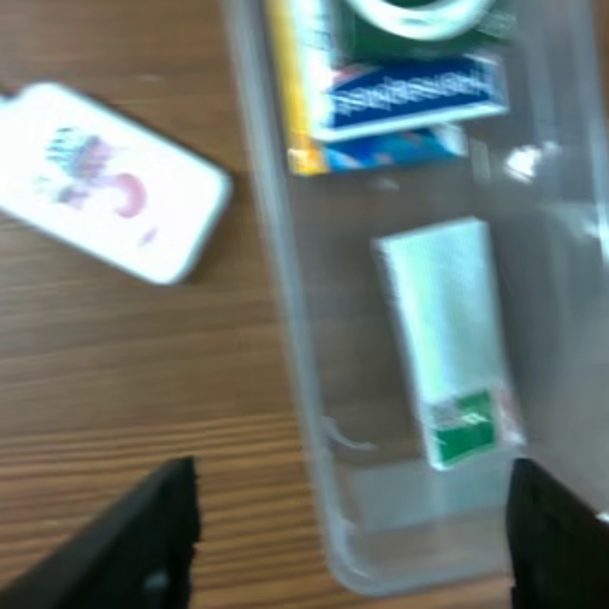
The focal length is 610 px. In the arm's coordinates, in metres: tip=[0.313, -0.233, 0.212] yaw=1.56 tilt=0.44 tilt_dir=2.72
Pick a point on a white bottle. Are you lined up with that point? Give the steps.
White bottle: at (84, 173)
Where the gripper would land: (276, 315)
Offset right in the picture ≈ -0.090 m
Offset up in the picture ≈ 0.069 m
Picture right, in the arm's axes = (cos(yaw), sin(yaw)) = (cos(1.56), sin(1.56)) = (0.011, 1.000)
Picture up, in the arm's axes = (-sin(yaw), cos(yaw)) = (-1.000, 0.011)
Move = offset right * picture right + offset up * picture up = -0.090 * (0.011, 1.000) + 0.069 * (-1.000, 0.011) = (-0.070, -0.089) m
New position = tip + move = (0.313, -0.233) + (-0.070, -0.089) = (0.243, -0.322) m
Distance to move = sqrt((-0.070)^2 + (-0.089)^2) = 0.113 m
Lined up (within 0.02 m)? 0.113 >= 0.02, so no
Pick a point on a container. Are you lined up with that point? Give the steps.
Container: at (411, 515)
Where the gripper would land: (276, 315)
Offset right in the picture ≈ 0.075 m
Offset up in the picture ≈ -0.113 m
Picture right, in the arm's axes = (cos(yaw), sin(yaw)) = (cos(1.56), sin(1.56)) = (0.011, 1.000)
Picture up, in the arm's axes = (-sin(yaw), cos(yaw)) = (-1.000, 0.011)
Move = offset right * picture right + offset up * picture up = 0.075 * (0.011, 1.000) + (-0.113) * (-1.000, 0.011) = (0.114, 0.074) m
New position = tip + move = (0.313, -0.233) + (0.114, 0.074) = (0.427, -0.159) m
Distance to move = sqrt(0.114^2 + 0.074^2) = 0.136 m
Lined up (within 0.02 m)? 0.136 >= 0.02, so no
